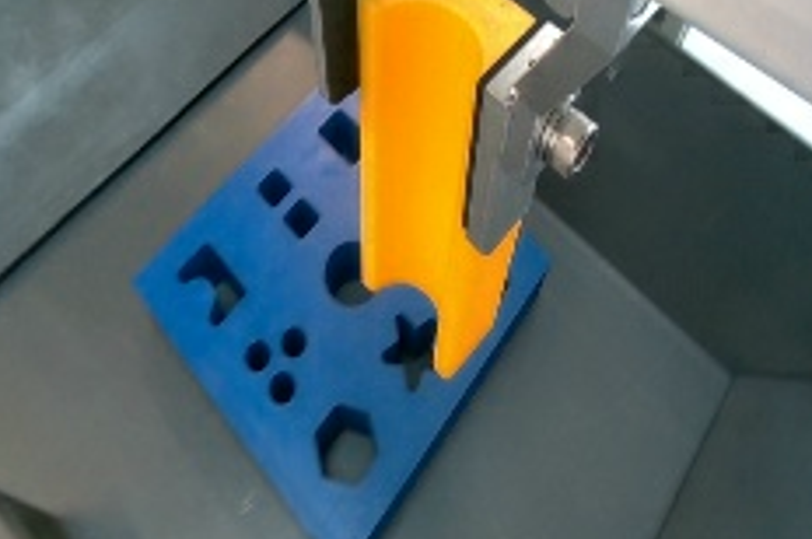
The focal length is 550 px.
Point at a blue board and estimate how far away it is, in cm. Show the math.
Location: (334, 390)
Edges: (196, 216), (451, 419)
Apparent size = √((451 − 196)² + (419 − 216)²) = 326 px
Actual size ≈ 23.1 cm
Distance = focal length × actual size ÷ apparent size = 550 × 23.1 ÷ 326 = 39.0 cm
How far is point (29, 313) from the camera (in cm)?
45.8
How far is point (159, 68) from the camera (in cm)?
52.0
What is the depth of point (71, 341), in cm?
44.8
